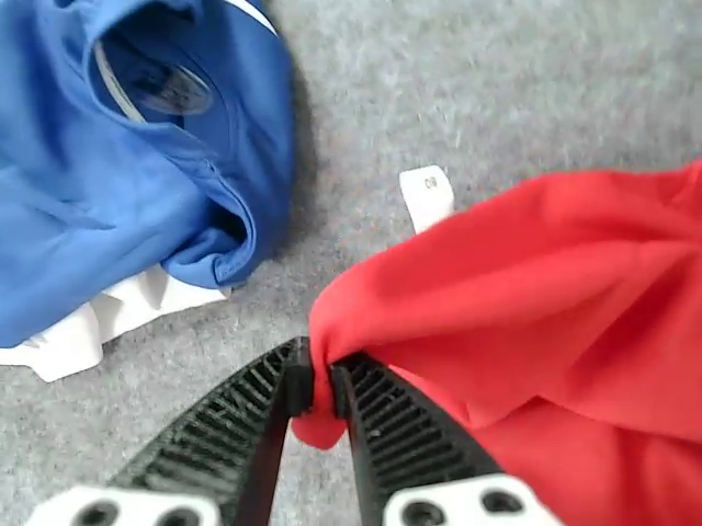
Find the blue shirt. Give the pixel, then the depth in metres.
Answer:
(100, 197), 0.202 metres

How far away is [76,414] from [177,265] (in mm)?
113

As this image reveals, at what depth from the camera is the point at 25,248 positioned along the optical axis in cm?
19.7

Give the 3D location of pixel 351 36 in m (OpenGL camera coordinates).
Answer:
(0.005, 0.100, -0.226)

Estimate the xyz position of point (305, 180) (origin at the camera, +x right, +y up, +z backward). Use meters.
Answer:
(-0.015, 0.035, -0.226)

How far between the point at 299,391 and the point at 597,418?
10.9cm

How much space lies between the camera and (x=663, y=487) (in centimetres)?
16.9

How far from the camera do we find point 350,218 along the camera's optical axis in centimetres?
21.9

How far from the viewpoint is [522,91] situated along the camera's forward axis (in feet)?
0.679

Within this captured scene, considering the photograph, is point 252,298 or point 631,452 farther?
point 252,298

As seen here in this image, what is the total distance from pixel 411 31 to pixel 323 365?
16.2 cm

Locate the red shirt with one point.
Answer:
[548, 297]

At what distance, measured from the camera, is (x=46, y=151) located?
20.7 centimetres

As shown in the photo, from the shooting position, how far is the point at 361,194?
219 millimetres

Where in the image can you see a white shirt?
(66, 341)

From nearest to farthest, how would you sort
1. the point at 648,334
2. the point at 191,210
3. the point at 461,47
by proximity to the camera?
the point at 648,334
the point at 191,210
the point at 461,47

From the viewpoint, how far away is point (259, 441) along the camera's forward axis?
90 millimetres

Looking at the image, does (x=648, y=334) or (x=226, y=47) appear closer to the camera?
(x=648, y=334)

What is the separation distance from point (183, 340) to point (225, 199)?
0.297 feet

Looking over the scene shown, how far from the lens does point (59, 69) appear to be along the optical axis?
21.3 cm
